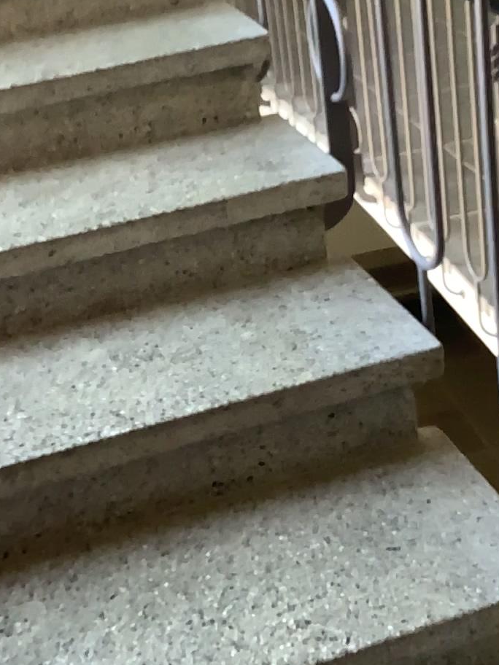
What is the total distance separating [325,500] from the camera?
160 cm

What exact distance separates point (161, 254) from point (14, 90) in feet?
1.34

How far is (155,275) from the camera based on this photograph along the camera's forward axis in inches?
70.2

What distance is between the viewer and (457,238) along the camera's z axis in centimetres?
329

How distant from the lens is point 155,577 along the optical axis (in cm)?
149

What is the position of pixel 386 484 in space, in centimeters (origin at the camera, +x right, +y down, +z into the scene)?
(18, 20, 162)

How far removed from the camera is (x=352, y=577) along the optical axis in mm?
1448

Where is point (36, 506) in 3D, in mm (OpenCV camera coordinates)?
(-275, 221, 1539)

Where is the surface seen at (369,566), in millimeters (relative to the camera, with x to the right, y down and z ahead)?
(143, 277, 1460)

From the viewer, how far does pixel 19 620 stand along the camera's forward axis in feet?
4.76

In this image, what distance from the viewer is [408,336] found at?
1635 millimetres

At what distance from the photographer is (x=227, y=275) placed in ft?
5.98

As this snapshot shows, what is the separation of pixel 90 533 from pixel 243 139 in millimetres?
753

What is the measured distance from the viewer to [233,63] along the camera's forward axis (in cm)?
200
